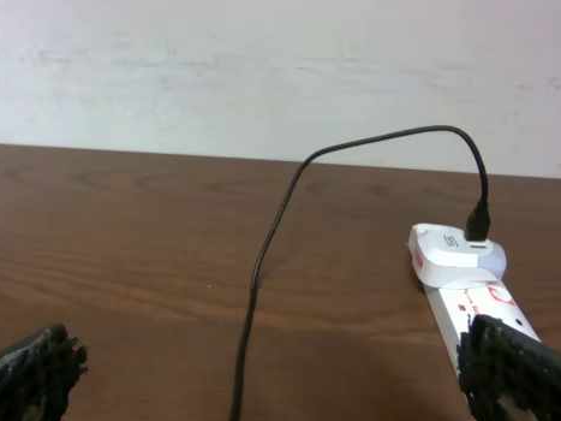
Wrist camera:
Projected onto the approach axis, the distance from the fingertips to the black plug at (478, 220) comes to 225 millimeters.
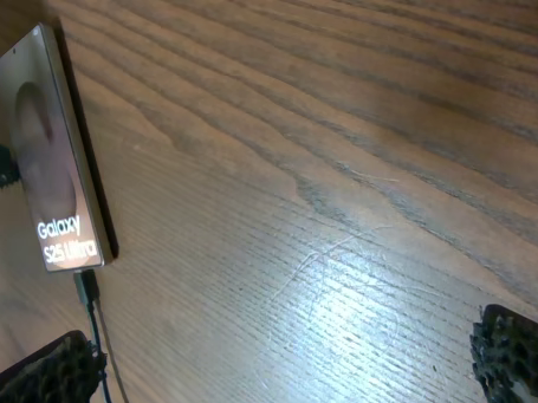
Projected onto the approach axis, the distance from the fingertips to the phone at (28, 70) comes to 196 millimeters.
